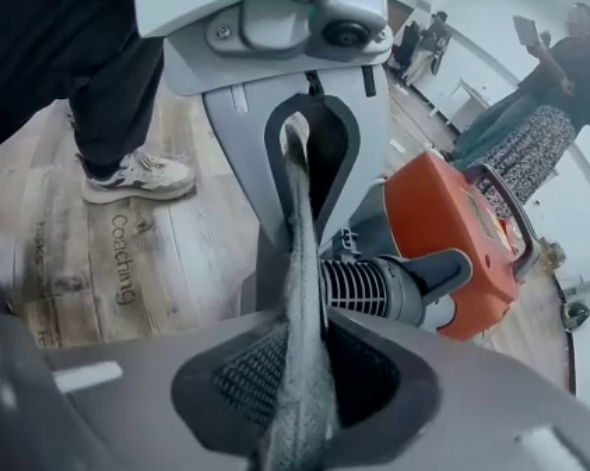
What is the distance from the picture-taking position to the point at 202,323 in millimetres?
420

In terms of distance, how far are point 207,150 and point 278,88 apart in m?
0.627

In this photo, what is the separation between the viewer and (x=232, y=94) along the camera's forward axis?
3.32 inches

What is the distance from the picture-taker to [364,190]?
12.7cm

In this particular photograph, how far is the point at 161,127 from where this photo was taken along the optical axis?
578mm

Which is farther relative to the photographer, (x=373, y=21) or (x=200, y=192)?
(x=200, y=192)

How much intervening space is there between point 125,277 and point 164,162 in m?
0.291

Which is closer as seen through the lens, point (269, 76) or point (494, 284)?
point (269, 76)

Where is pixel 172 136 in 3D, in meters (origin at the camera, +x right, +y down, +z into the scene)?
(-0.396, -0.303, 0.582)

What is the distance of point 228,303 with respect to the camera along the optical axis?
1.508ft

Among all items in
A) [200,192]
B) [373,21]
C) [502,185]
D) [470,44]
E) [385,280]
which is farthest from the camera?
[470,44]

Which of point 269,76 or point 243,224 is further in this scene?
point 243,224

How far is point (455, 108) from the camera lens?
2.800 m

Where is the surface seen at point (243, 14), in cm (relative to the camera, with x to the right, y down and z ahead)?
(-2.2, -8.5, 5.6)

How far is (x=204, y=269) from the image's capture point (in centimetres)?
47.1

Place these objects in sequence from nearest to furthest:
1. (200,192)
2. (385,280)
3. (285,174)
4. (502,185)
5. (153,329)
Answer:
1. (285,174)
2. (385,280)
3. (502,185)
4. (153,329)
5. (200,192)

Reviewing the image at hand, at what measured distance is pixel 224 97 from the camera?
0.084 m

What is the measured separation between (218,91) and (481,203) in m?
0.335

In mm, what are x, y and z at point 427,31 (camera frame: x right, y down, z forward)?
(2425, -3742, 2390)

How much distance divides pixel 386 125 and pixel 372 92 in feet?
0.069

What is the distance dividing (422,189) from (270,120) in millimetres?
178

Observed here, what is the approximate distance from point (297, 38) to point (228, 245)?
1.628ft

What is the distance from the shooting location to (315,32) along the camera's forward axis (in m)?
0.061
